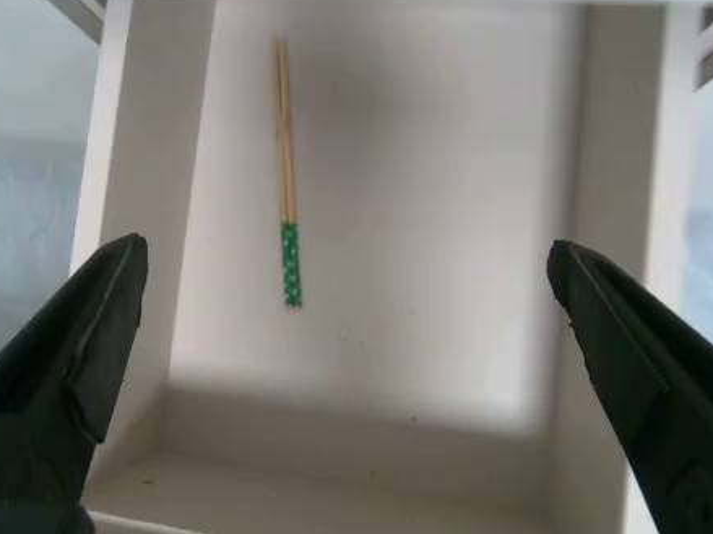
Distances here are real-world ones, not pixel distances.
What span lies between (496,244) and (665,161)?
16.5cm

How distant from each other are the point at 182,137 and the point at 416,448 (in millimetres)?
323

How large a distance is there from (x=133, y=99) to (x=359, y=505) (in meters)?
0.34

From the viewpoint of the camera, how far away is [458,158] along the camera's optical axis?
462 mm

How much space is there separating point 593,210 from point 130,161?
33.0 cm

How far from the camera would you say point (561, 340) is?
16.87 inches

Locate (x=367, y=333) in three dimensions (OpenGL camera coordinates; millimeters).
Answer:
(8, -57, -454)

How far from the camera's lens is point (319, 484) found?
43.1 centimetres

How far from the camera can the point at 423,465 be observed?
0.44m

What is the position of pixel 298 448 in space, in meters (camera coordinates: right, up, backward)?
(-0.051, -0.155, -0.448)

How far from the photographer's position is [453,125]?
46.1 centimetres

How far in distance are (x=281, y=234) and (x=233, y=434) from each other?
17.9 centimetres

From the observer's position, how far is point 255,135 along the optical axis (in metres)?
0.47

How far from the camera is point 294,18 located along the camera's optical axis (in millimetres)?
463

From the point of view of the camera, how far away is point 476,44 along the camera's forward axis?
0.45 meters

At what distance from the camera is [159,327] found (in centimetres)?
43.3

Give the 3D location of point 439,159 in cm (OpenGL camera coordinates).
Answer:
(7.0, 9.2, -46.4)

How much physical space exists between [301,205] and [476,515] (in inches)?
11.41
